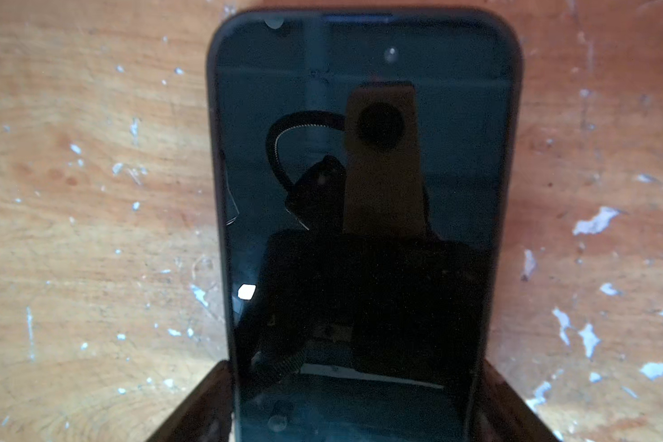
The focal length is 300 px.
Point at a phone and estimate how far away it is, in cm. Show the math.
Position in the image: (324, 116)
Opposite edges: (220, 244), (498, 242)
Span in the image = sqrt((498 - 220)^2 + (244 - 242)^2) = 278 px
Actual span ≈ 7.8 cm
Distance = focal length * actual span / span in the image = 300 * 7.8 / 278 = 8.4 cm
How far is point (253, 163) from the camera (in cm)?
8.3
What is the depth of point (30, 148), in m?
0.096
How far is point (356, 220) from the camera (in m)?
0.080
